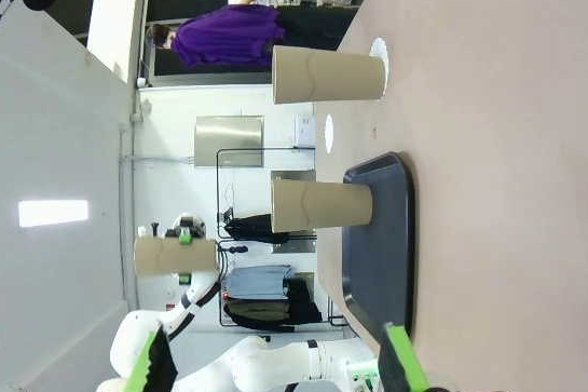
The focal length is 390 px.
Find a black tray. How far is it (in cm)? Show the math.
Pixel: (377, 248)
Opposite edges: (378, 158), (378, 340)
Apparent size = 340 - 158 = 182 px
Real size ≈ 26.2 cm
Distance = focal length · real size / apparent size = 390 · 26.2 / 182 = 56.1 cm
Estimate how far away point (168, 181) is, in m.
4.248
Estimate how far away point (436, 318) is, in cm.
37.7
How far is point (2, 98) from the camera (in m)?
1.920
